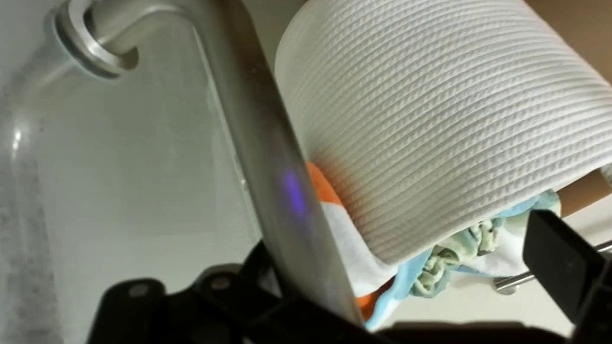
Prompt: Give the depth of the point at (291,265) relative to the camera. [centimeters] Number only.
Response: 12

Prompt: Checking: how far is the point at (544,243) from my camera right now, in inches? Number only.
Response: 6

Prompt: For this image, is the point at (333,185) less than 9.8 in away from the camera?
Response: No

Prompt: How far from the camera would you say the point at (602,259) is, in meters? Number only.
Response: 0.12

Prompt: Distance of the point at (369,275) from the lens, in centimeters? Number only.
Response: 43

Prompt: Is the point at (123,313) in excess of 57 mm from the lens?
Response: Yes

